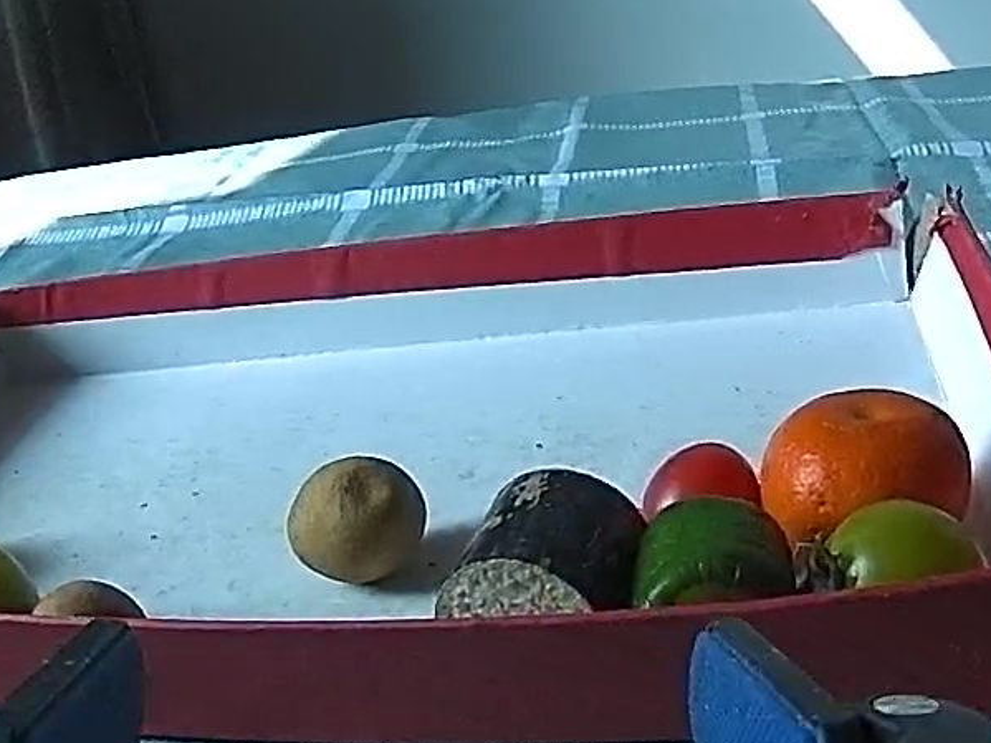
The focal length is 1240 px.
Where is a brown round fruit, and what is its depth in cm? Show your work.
Position in the image: (356, 517)
Opposite edges: (290, 503), (423, 536)
Size in the image = √((423 - 290)² + (536 - 503)²) = 137 px
Real size ≈ 3.0 cm
Depth = focal length · real size / size in the image = 1240 · 3.0 / 137 = 27.2 cm
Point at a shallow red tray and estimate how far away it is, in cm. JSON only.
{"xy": [366, 677], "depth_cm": 21.0}
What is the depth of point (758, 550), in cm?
21.1
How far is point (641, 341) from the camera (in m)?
0.359
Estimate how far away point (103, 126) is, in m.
1.401
